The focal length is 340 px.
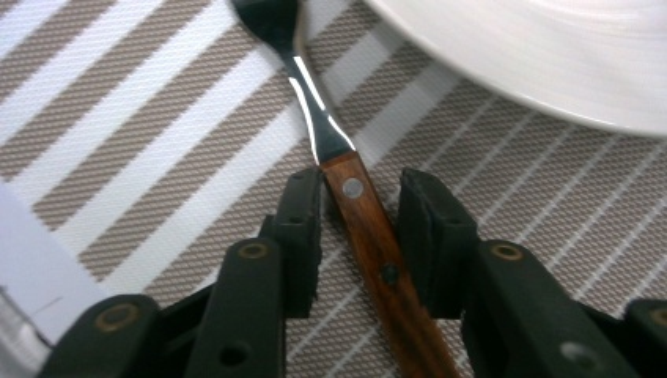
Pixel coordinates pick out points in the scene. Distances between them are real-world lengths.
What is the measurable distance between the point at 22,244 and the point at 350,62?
0.124m

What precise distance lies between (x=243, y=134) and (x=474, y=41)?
0.073 meters

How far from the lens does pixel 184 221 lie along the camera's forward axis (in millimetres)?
112

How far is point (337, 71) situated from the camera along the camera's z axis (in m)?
0.115

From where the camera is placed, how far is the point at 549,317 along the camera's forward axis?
5.3cm

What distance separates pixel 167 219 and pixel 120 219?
0.016 m

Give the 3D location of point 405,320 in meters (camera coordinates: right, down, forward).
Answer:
(0.019, 0.034, 0.089)

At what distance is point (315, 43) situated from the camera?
0.380 feet

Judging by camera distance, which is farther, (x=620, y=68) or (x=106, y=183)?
(x=106, y=183)

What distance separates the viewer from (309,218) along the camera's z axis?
7.3 centimetres

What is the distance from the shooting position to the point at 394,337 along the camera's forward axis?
3.50 inches

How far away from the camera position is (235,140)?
113 mm

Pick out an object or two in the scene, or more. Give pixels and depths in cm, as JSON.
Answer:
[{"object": "fork handle", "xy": [370, 229], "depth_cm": 9.2}, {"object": "plate", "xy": [535, 48], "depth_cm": 8.7}]

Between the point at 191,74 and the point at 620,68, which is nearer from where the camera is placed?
the point at 620,68

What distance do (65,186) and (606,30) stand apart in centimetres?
17.6

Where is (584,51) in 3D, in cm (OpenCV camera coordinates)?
(6.7, -3.7, 9.0)

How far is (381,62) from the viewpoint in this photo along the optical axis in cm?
11.6
